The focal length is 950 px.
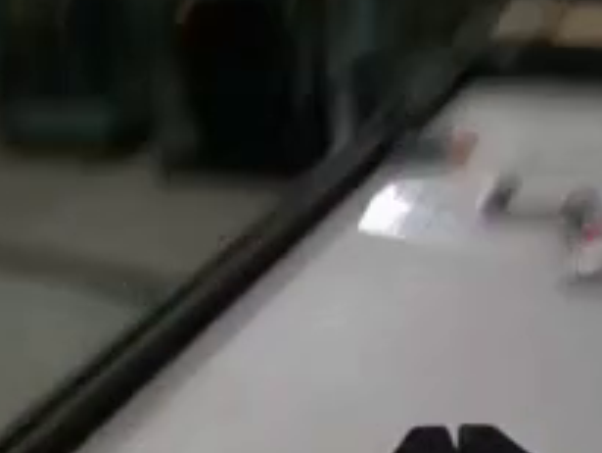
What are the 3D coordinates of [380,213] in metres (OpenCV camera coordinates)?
(0.044, -0.007, 0.518)

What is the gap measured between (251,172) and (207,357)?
7.587 ft

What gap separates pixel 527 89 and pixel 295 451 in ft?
1.243

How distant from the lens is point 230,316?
44.7 centimetres

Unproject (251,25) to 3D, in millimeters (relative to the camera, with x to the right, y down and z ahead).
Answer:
(-125, -518, 2534)

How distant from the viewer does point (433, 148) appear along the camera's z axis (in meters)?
0.584

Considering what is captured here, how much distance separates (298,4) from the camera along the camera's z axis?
2.557m

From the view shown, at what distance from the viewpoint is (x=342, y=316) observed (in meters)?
0.433

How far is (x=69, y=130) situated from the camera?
3030 mm

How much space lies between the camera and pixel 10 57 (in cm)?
306.2

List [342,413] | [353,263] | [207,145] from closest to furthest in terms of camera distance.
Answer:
[342,413] → [353,263] → [207,145]

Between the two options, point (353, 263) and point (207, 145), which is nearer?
point (353, 263)

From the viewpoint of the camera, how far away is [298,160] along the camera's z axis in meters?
2.659

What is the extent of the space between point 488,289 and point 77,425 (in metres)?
0.190

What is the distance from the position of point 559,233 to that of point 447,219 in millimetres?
60

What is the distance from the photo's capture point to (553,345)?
0.388 m

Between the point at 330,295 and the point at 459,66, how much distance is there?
283 mm

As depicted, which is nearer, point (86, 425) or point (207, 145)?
point (86, 425)

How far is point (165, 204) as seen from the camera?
2.624 m

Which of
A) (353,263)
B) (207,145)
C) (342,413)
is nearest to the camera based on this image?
(342,413)

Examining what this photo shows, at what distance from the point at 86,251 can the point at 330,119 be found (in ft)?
2.529

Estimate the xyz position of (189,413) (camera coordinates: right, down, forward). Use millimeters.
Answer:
(-45, 76, 385)
